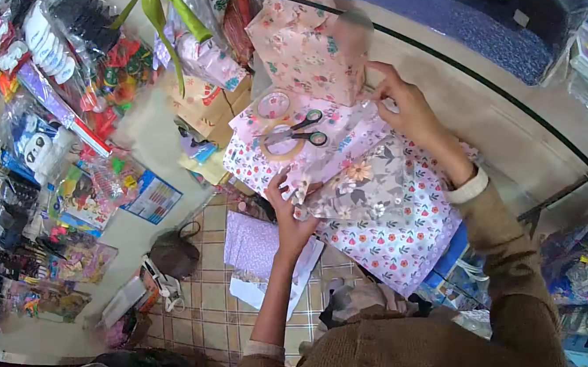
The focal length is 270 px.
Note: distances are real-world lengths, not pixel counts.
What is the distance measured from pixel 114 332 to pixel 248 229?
1.221 metres

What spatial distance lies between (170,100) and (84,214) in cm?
64.0

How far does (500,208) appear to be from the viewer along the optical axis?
28.7 centimetres

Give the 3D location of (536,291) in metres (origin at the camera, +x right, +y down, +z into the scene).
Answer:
(0.298, 0.141, 0.214)

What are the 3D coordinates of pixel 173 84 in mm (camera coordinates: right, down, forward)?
(-497, -390, 962)

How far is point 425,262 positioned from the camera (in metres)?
0.440

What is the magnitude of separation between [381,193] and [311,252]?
105.5 centimetres

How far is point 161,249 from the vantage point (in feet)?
5.038

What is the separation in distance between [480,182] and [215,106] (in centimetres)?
92.4

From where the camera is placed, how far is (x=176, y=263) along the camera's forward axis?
5.067 feet

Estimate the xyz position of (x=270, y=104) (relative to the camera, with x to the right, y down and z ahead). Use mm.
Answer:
(-60, -192, 640)

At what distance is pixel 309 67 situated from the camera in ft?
1.638

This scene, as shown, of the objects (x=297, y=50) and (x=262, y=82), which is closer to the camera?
(x=297, y=50)

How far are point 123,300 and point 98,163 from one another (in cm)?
104.1

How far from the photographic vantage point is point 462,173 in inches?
12.35

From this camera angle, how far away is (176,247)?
5.279ft

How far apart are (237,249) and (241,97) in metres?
0.811

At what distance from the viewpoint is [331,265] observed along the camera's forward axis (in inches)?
56.06

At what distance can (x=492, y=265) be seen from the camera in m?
0.305
